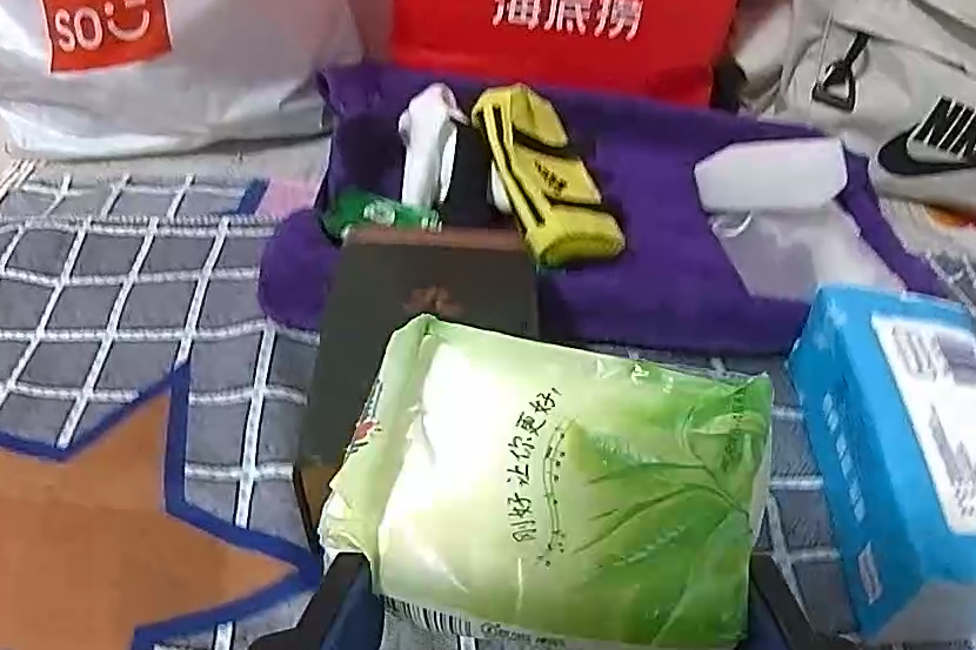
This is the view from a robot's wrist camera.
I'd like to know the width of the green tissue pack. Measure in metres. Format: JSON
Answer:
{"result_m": 0.070}
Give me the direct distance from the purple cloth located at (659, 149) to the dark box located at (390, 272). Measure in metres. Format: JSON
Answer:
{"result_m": 0.278}
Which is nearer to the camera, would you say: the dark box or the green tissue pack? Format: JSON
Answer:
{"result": "green tissue pack"}
